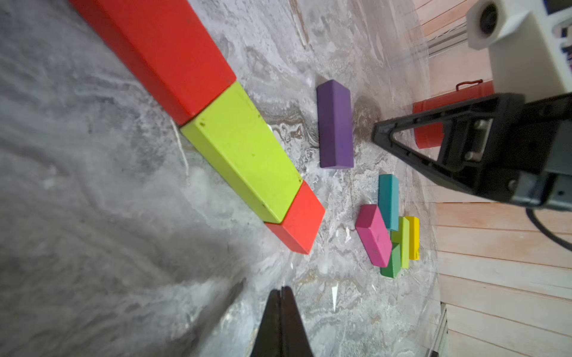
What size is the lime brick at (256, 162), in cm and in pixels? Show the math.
Real size ≈ 5.8 cm
Opposite edges: (208, 106), (291, 203)
Size in the image = √((291 − 208)² + (203 − 106)²) = 128 px
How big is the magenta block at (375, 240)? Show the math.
Real size ≈ 6.4 cm
Opposite edges: (362, 205), (386, 266)
Size in the image = √((386 − 362)² + (266 − 205)²) = 66 px
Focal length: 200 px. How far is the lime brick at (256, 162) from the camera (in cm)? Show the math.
Distance = focal length × real size / size in the image = 200 × 5.8 / 128 = 9.1 cm
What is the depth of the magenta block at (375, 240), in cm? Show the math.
Distance = focal length × real size / size in the image = 200 × 6.4 / 66 = 19.4 cm
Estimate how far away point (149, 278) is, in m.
0.073
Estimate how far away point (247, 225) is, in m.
0.105
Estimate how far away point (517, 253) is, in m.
0.497
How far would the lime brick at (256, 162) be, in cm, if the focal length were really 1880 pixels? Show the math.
Distance = focal length × real size / size in the image = 1880 × 5.8 / 128 = 85.2 cm
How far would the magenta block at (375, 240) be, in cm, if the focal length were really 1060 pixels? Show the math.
Distance = focal length × real size / size in the image = 1060 × 6.4 / 66 = 102.8 cm
